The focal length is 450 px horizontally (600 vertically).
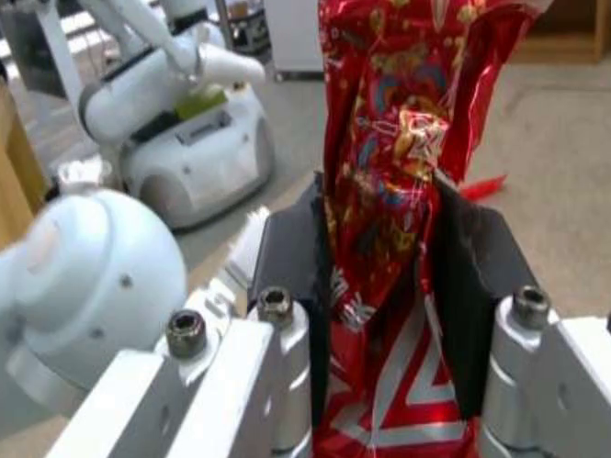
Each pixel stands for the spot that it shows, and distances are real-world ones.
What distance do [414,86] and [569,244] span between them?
1154 mm

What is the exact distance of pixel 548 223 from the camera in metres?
1.138

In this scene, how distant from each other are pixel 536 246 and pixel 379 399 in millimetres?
1120

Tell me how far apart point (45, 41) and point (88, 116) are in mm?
1045

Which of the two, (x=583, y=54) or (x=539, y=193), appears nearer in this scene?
(x=539, y=193)

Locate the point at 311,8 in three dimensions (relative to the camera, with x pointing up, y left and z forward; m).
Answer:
(0.900, -0.040, 2.407)

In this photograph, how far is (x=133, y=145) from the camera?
1.649 m

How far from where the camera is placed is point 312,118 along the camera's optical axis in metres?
2.125

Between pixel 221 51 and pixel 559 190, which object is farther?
pixel 221 51

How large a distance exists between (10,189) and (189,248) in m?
0.515

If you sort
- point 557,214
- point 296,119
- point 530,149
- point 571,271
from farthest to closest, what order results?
point 296,119, point 530,149, point 557,214, point 571,271

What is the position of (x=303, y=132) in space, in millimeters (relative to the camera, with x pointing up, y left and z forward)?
(327, 3, 2018)

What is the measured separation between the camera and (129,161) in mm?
1622

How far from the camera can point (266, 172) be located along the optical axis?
1727 mm

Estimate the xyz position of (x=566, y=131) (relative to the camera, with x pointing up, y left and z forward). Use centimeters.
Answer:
(24.9, -89.0, 145.2)

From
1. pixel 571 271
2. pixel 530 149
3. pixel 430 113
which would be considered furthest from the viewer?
pixel 530 149

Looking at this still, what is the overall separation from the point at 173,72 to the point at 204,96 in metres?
0.240

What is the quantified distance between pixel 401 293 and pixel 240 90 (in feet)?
5.911

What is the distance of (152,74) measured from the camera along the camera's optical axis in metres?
1.517

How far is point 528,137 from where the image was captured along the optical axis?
1.487 m

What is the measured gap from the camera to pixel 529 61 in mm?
1962

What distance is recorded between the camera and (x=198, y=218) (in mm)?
1611

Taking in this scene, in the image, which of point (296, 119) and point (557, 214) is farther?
point (296, 119)
